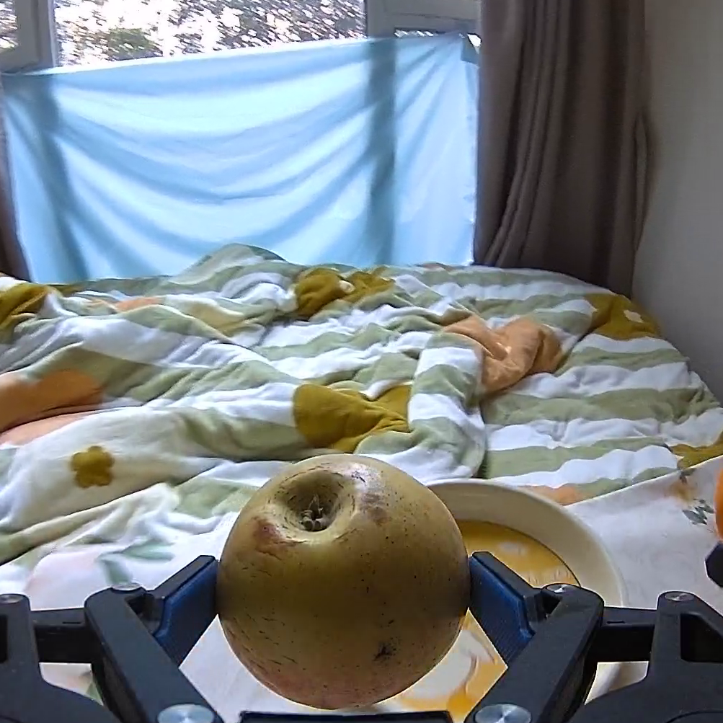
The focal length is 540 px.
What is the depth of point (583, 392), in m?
0.84
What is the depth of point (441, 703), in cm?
27.9
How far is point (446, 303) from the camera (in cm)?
101.0
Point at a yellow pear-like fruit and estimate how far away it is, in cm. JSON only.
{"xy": [342, 577], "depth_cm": 11.4}
